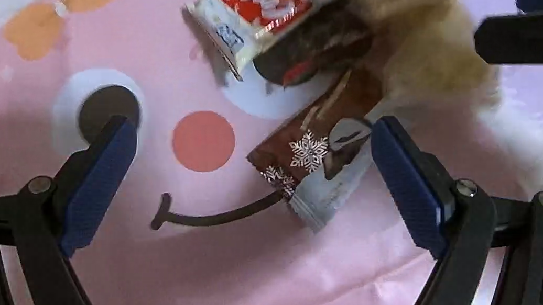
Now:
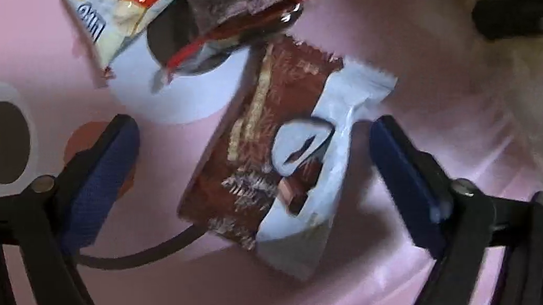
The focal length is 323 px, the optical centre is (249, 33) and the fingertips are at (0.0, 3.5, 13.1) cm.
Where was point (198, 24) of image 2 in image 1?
[302, 49]
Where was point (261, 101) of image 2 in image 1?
[334, 98]
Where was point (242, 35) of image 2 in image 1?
[334, 58]
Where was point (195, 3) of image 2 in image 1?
[301, 34]
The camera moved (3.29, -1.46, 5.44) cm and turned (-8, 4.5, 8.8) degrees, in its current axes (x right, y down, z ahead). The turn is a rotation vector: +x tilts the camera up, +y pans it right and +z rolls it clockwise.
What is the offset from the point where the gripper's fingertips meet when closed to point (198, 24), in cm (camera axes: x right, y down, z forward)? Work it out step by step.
In image 1: (302, 49)
Lens distortion: small
Without the rotation = (302, 49) rotated by (8, -4.5, -8.8) degrees = (275, -2)
Shift in x = 275 - 198 = 77 px
Pixels from centre = 275 - 249 = 26 px
Depth = (focal length * move right - pixels from centre * move ahead) / shift = (323 * 3.29 - 26 * 5.44) / 77 = (1062.67 - 141.44) / 77 = 921.23 / 77 = 12.0 cm
Right of the camera = (x - centre x) * depth / focal length = (198 - 249) * 12.0 / 323 = -1.9 cm
Down from the camera = (y - centre y) * depth / focal length = (24 - 33) * 12.0 / 323 = -0.3 cm
From the fingertips = (right, down, depth) - fingertips = (-1.9, -0.3, 12.0) - (0.0, 3.5, 13.1) = (-1.9, -3.8, -1.1) cm
If I closed now, would that point be between the fingertips? no
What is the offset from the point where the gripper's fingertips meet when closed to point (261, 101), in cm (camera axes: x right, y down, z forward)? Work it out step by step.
In image 1: (334, 98)
Lens distortion: too large to triangulate
Depth: about 11.2 cm
Right of the camera = (x - centre x) * depth / focal length = (261 - 249) * 11.2 / 323 = 0.4 cm
Down from the camera = (y - centre y) * depth / focal length = (101 - 33) * 11.2 / 323 = 2.4 cm
From the fingertips = (right, down, depth) - fingertips = (0.4, 2.4, 11.2) - (0.0, 3.5, 13.1) = (0.4, -1.1, -1.9) cm
If I closed now, would that point be between the fingertips? maybe
